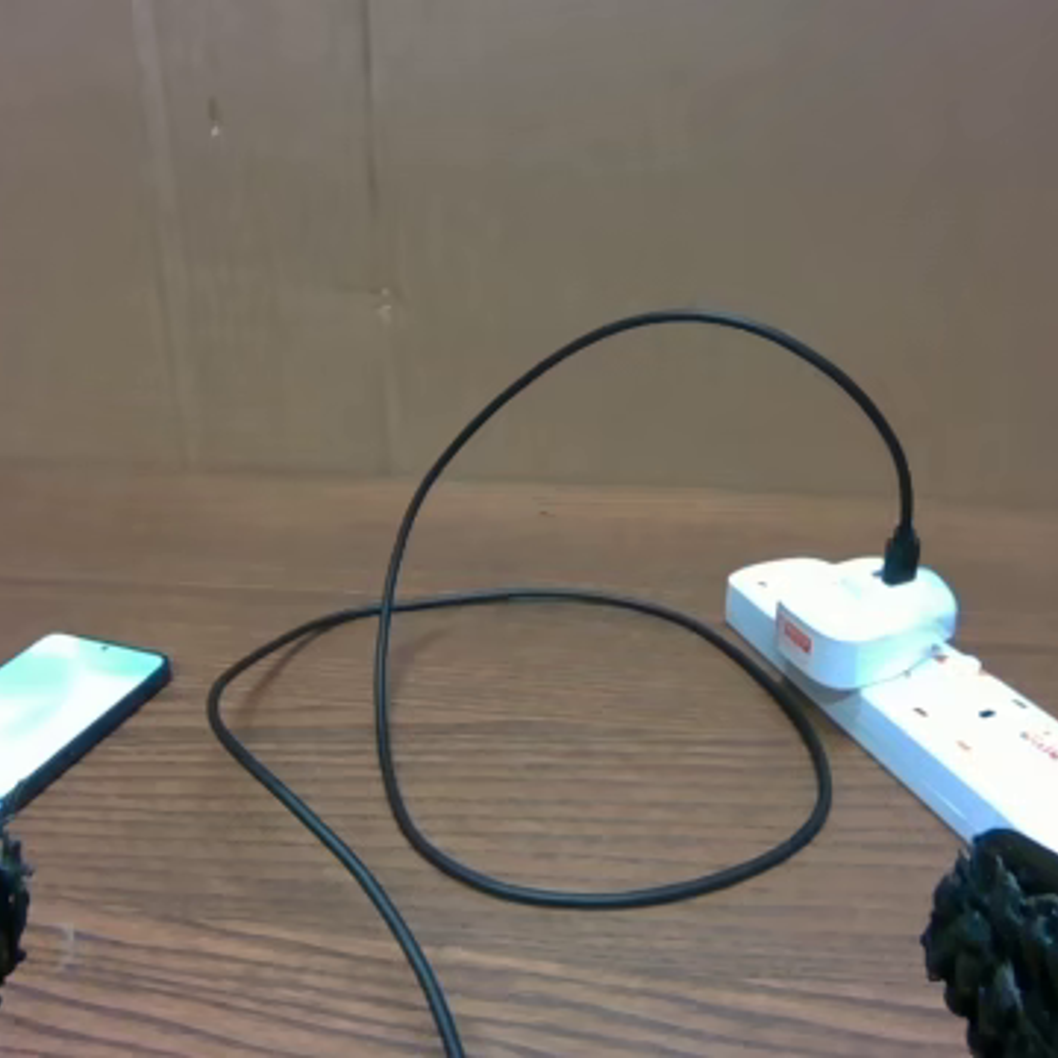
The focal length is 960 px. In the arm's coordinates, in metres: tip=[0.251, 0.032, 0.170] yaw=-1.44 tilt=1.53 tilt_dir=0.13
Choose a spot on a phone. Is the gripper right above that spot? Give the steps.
Phone: at (1, 739)
Going straight down, the gripper lands: below the picture
Gap right in the picture: about -0.209 m
Gap up in the picture: about 0.237 m
Picture right, in the arm's axes = (cos(yaw), sin(yaw)) = (cos(-1.44), sin(-1.44)) = (0.130, -0.991)
Picture up, in the arm's axes = (-sin(yaw), cos(yaw)) = (0.991, 0.130)
Move = gap right * picture right + gap up * picture up = -0.209 * (0.130, -0.991) + 0.237 * (0.991, 0.130) = (0.208, 0.238) m
Goal = tip + move = (0.251, 0.032) + (0.208, 0.238) = (0.459, 0.270) m
Distance to move = sqrt(0.208^2 + 0.238^2) = 0.316 m
Lined up (within 0.02 m)? 0.316 >= 0.02, so no
